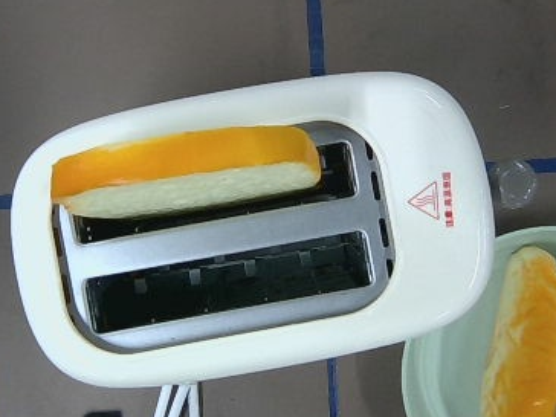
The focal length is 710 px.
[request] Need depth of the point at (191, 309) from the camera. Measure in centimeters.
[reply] The point at (191, 309) sits about 35.7 cm away.
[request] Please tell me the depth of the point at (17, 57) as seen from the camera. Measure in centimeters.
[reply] Roughly 47.1 cm from the viewpoint.
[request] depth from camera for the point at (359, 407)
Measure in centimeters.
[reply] Its depth is about 50.7 cm.
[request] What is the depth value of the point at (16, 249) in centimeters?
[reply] 32.6 cm from the camera.
